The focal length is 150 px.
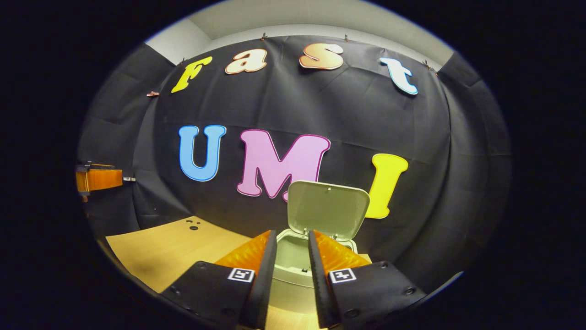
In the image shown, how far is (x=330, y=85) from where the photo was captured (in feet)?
1.566

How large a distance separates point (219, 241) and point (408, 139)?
3.378ft

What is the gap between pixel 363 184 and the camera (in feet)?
1.642

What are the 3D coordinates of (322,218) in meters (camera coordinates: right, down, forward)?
(0.074, 0.143, 0.357)

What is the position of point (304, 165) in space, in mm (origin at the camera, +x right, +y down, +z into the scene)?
(41, -18, 534)

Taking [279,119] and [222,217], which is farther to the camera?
[222,217]

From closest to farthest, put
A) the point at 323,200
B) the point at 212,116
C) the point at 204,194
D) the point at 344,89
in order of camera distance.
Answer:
the point at 323,200 < the point at 344,89 < the point at 212,116 < the point at 204,194

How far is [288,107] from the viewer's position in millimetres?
520

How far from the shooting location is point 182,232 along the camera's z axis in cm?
56.2

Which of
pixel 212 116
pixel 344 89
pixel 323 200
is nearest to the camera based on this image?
pixel 323 200

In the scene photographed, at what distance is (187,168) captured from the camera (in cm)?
61.1

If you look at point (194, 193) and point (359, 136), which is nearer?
point (359, 136)

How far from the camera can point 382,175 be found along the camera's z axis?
474mm

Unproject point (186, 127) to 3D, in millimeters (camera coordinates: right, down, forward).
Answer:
(-544, -243, 564)

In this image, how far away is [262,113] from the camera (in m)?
0.539

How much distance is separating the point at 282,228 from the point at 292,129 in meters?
0.491

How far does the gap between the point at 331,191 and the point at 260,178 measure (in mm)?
339

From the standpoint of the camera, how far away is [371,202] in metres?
0.503

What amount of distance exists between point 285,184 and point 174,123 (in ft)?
2.464

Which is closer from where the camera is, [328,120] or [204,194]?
[328,120]

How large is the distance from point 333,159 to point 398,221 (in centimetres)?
44.4

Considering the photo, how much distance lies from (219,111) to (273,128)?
0.936ft

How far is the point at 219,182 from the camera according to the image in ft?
2.033
